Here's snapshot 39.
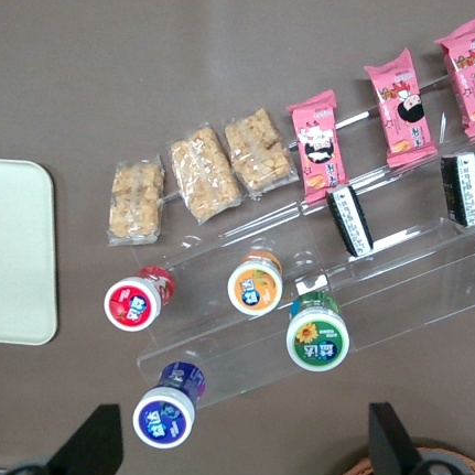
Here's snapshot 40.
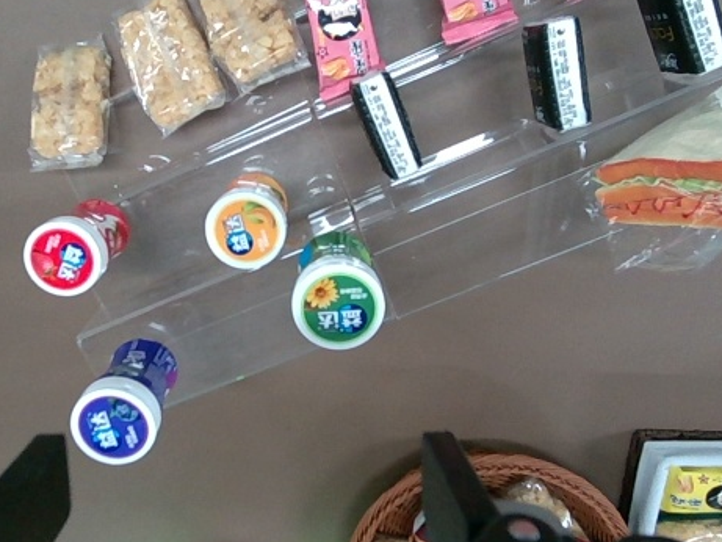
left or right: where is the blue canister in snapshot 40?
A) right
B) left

B

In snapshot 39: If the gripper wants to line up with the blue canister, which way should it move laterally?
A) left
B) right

A

